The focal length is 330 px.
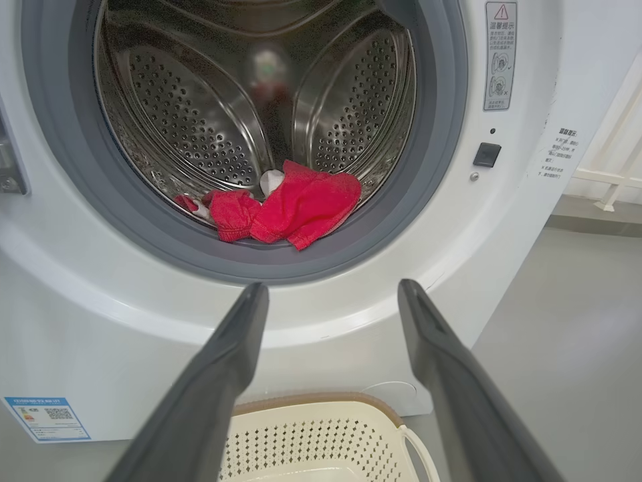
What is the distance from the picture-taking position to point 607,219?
4.195ft

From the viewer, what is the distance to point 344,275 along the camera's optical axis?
0.40 meters

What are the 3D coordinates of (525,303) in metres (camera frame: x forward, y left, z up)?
(0.935, -0.619, -0.189)

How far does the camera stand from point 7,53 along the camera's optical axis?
220mm

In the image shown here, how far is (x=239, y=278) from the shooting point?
1.217 ft

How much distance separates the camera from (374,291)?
410 mm

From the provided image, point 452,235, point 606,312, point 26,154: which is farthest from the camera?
point 606,312

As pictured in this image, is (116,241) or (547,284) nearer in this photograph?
(116,241)

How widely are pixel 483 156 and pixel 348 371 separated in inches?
13.00

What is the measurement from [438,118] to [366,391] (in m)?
0.40

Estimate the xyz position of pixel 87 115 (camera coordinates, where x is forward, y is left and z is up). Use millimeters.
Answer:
(260, 178, 96)

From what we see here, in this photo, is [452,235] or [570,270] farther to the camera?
[570,270]

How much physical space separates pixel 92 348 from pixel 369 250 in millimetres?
317

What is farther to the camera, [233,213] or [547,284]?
[547,284]

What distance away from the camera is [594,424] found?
0.63 metres

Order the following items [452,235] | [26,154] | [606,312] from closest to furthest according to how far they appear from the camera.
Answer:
[26,154] < [452,235] < [606,312]

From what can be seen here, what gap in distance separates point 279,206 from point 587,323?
3.397 ft

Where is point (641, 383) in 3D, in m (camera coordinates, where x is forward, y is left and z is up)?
(0.748, -0.835, -0.370)

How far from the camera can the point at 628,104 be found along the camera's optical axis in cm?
114.4

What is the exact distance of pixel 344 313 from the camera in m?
0.42

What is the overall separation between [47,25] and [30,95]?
4.8 centimetres

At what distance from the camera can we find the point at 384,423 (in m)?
0.46

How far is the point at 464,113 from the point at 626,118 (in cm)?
140.1
